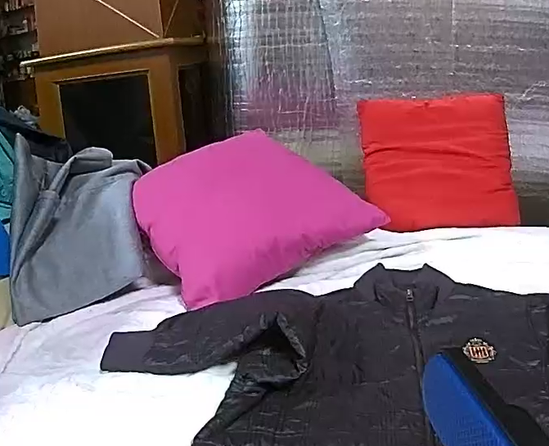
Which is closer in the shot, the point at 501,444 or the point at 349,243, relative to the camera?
the point at 501,444

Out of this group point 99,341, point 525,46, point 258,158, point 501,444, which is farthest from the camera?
point 525,46

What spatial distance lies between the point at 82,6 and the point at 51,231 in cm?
64.9

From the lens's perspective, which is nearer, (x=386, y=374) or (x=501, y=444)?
(x=501, y=444)

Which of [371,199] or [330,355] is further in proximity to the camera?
[371,199]

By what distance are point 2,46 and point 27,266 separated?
5.11 meters

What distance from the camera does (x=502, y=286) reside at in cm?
83.1

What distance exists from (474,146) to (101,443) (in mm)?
1101

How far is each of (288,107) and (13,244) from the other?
865 mm

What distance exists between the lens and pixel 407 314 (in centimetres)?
74.9

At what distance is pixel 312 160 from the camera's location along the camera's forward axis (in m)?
1.47

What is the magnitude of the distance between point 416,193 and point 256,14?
65.2 cm

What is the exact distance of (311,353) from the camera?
25.52 inches

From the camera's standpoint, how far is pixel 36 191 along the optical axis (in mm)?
913

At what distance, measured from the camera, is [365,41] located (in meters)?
1.30

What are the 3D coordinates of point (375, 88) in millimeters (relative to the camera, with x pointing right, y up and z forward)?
(289, 372, 1359)

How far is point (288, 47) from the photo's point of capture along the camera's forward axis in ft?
4.41

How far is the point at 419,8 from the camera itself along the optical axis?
124.0 cm

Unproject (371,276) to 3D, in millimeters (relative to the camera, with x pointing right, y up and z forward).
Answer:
(169, -92, 860)

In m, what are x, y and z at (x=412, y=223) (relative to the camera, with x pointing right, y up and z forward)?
(0.329, -0.003, 1.158)

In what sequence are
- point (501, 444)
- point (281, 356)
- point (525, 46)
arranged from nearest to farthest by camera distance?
point (501, 444) → point (281, 356) → point (525, 46)

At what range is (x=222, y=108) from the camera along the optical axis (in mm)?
1436

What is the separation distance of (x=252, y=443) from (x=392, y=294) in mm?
377
